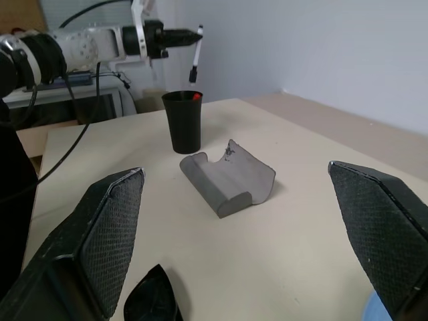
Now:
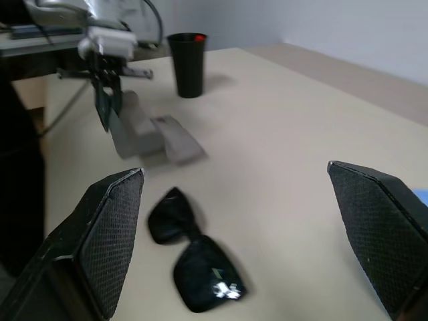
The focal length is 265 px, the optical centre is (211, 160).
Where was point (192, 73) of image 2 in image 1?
[188, 129]
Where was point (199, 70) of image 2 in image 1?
[195, 126]
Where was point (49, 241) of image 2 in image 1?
on the gripper
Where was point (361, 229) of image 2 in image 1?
on the gripper
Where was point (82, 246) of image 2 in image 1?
on the gripper
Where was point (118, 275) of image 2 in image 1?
on the gripper
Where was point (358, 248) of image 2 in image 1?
on the gripper
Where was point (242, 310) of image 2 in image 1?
out of view
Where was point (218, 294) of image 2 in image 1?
out of view
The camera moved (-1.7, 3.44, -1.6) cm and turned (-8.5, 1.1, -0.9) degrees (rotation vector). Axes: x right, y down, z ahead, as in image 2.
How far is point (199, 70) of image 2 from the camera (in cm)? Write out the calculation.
Same point in image 1: (195, 126)
Lens distortion: small
With the camera's turn undone = (195, 126) rotated by (8.5, -1.1, 0.9) degrees = (190, 85)
Shift in y = 85 - 70 = 15 px
Pixels from centre = 85 - 160 = -75 px
Depth = (focal length · move down - pixels from centre · move ahead) / shift = (265 · 3.44 - (-75) · (-1.6)) / 15 = (911.6 - 120) / 15 = 791.6 / 15 = 52.8 cm
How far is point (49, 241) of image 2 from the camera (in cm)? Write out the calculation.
Same point in image 1: it moves with the camera, so can't triangulate
Estimated depth ≈ 5.8 cm
